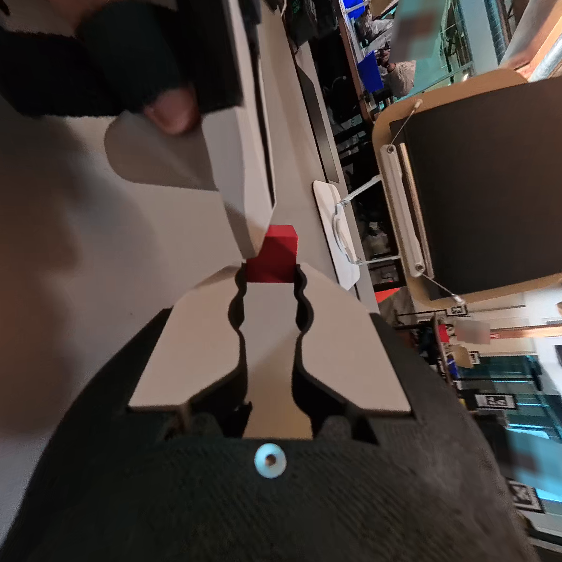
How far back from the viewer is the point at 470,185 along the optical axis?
0.410 meters

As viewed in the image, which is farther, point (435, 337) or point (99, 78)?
point (435, 337)

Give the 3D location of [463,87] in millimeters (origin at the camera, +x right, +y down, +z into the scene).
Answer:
(275, -292, 405)

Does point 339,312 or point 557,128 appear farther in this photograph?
point 557,128

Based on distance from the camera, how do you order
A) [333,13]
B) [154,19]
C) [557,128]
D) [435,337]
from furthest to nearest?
[435,337] > [333,13] > [557,128] > [154,19]

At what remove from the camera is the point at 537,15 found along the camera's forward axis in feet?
11.435

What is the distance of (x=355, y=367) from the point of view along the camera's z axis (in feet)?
0.247

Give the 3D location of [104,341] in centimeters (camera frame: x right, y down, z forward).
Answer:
(-10.2, 3.5, 14.7)

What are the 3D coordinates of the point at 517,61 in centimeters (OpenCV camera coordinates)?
(393.8, -364.7, 449.6)

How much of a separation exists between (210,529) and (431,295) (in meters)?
0.464

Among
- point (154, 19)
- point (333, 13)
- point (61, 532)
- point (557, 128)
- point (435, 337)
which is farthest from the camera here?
point (435, 337)

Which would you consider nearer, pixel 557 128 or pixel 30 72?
pixel 30 72

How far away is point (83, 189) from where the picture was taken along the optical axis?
0.154 meters

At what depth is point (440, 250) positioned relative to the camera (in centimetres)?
41.8

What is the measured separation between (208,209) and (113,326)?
134 millimetres

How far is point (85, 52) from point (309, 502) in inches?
5.31

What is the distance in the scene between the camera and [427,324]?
443.8 cm

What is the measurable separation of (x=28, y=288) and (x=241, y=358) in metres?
0.123

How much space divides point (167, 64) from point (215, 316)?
8.0 centimetres

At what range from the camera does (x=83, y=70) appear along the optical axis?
0.272ft

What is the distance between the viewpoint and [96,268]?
0.151m

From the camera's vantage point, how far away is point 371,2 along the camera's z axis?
1546 mm
